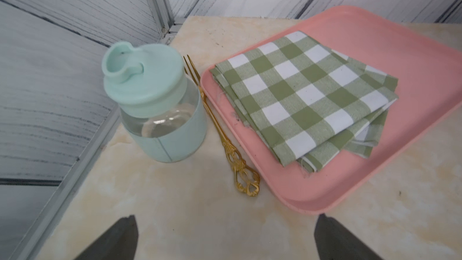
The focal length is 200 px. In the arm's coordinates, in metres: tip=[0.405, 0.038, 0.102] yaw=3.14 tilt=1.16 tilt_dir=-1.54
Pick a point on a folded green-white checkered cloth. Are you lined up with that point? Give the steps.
Folded green-white checkered cloth: at (306, 96)
Spot straight below the gripper: (230, 250)
Error right in the image ≈ 0.096 m
Error up in the image ≈ 0.139 m
Image right, in the arm's axes = (cos(yaw), sin(yaw)) = (cos(3.14), sin(3.14)) = (-1.000, 0.002)
Image up, in the arm's axes = (-sin(yaw), cos(yaw)) = (-0.002, -1.000)
Move = error right * image right + error up * image up = 0.096 * (-1.000, 0.002) + 0.139 * (-0.002, -1.000) = (-0.096, -0.139) m
Target = tip + move = (0.405, 0.038) + (-0.096, -0.139) = (0.309, -0.101) m
Length of the move = sqrt((-0.096)^2 + (-0.139)^2) = 0.169 m
Lined up (within 0.02 m)? 0.169 >= 0.02, so no
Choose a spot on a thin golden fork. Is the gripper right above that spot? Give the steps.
Thin golden fork: at (232, 156)
Spot straight below the gripper: (230, 250)
Error right in the image ≈ 0.006 m
Error up in the image ≈ 0.078 m
Image right, in the arm's axes = (cos(yaw), sin(yaw)) = (cos(3.14), sin(3.14)) = (-1.000, 0.002)
Image up, in the arm's axes = (-sin(yaw), cos(yaw)) = (-0.002, -1.000)
Move = error right * image right + error up * image up = 0.006 * (-1.000, 0.002) + 0.078 * (-0.002, -1.000) = (-0.006, -0.078) m
Target = tip + move = (0.405, 0.038) + (-0.006, -0.078) = (0.399, -0.040) m
Length of the move = sqrt((-0.006)^2 + (-0.078)^2) = 0.078 m
Lined up (within 0.02 m)? 0.078 >= 0.02, so no
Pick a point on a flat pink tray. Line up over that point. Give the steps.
Flat pink tray: at (419, 71)
Spot straight below the gripper: (230, 250)
Error right in the image ≈ 0.251 m
Error up in the image ≈ 0.175 m
Image right, in the arm's axes = (cos(yaw), sin(yaw)) = (cos(3.14), sin(3.14)) = (-1.000, 0.002)
Image up, in the arm's axes = (-sin(yaw), cos(yaw)) = (-0.002, -1.000)
Move = error right * image right + error up * image up = 0.251 * (-1.000, 0.002) + 0.175 * (-0.002, -1.000) = (-0.251, -0.174) m
Target = tip + move = (0.405, 0.038) + (-0.251, -0.174) = (0.154, -0.136) m
Length of the move = sqrt((-0.251)^2 + (-0.174)^2) = 0.305 m
Lined up before the move (within 0.02 m)? 0.305 >= 0.02, so no
